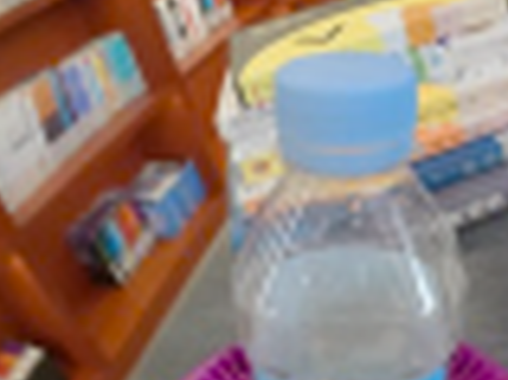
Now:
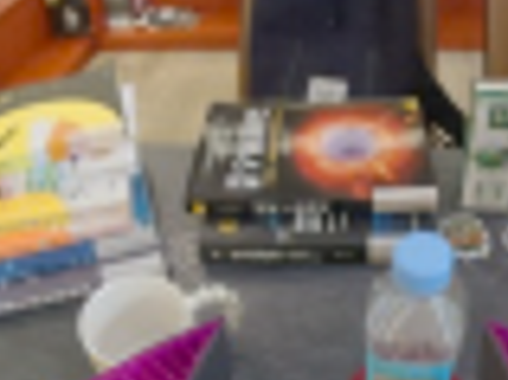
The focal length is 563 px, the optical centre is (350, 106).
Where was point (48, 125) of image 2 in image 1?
[391, 13]
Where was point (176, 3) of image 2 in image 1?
hidden
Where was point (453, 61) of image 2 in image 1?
out of view
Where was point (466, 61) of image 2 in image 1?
out of view
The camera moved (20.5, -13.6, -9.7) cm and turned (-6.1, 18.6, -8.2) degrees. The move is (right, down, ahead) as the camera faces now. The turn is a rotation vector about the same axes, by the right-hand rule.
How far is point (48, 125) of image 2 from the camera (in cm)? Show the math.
In image 1: (391, 13)
Lens distortion: too large to triangulate
Estimated depth ≈ 48.6 cm
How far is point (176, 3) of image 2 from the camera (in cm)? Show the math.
In image 1: hidden, so can't triangulate
Estimated depth ≈ 265.5 cm
